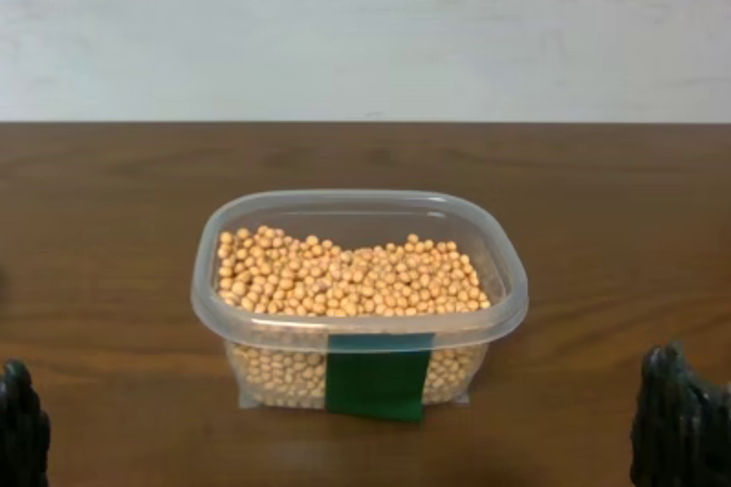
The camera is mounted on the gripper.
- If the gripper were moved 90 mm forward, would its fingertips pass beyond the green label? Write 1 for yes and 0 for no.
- 0
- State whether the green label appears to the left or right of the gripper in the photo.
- Right
